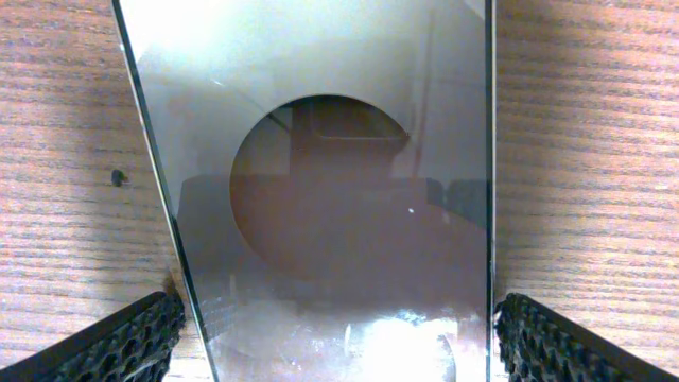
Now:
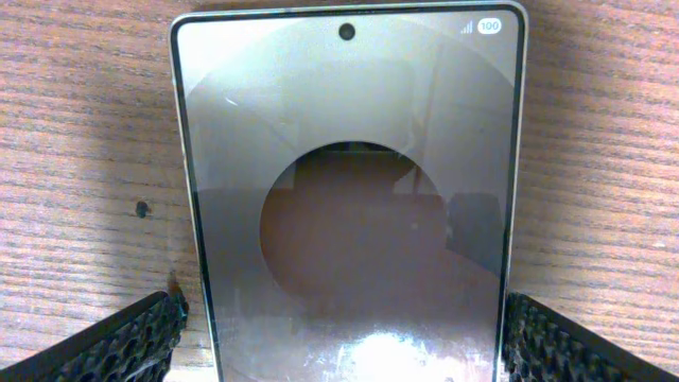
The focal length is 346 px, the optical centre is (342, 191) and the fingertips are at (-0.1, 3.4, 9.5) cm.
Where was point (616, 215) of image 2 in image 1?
[616, 158]
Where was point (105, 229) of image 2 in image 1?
[82, 202]
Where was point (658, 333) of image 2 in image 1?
[662, 280]
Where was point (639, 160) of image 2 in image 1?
[638, 97]
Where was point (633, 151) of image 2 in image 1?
[632, 87]
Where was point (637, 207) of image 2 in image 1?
[637, 148]
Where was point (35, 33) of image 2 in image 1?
out of view
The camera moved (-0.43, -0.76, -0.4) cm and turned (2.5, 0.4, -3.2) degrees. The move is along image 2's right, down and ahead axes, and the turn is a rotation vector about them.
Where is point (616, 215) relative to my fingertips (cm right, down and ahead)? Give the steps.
Same point in image 1: (616, 158)
Lens distortion: small
With the camera's turn undone = (616, 158) rotated by (-2.5, -0.4, 3.2) degrees = (612, 188)
Parallax in y = 188 - 215 = -27 px
Pixels from centre = 188 - 191 = -3 px
Depth = (focal length × move down - pixels from centre × move ahead) / parallax = (346 × (-0.76) - (-3) × (-0.4)) / (-27) = (-262.96 - 1.2) / (-27) = -264.16 / (-27) = 9.8 cm
Right of the camera ≈ 7.9 cm
Down from the camera ≈ 0.7 cm
Offset = (right, down, depth) - fingertips = (7.9, 0.7, 9.8) - (-0.1, 3.4, 9.5) = (8.0, -2.7, 0.3) cm
Would closing now pinch that exact spot? no
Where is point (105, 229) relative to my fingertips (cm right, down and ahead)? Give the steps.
Same point in image 1: (82, 202)
Lens distortion: small
With the camera's turn undone = (82, 202) rotated by (-2.5, -0.4, 3.2) degrees = (77, 203)
Parallax in x = 77 - 105 = -28 px
Pixels from centre = 77 - 342 = -265 px
Depth = (focal length × move right - pixels from centre × move ahead) / parallax = (346 × (-0.43) - (-265) × (-0.4)) / (-28) = (-148.78 - 106) / (-28) = -254.78 / (-28) = 9.1 cm
Right of the camera = (x - centre x) × depth / focal length = (105 - 342) × 9.1 / 346 = -6.2 cm
Down from the camera = (y - centre y) × depth / focal length = (229 - 191) × 9.1 / 346 = 1.0 cm
Offset = (right, down, depth) - fingertips = (-6.2, 1.0, 9.1) - (-0.1, 3.4, 9.5) = (-6.1, -2.4, -0.4) cm
Would closing now pinch that exact spot? no
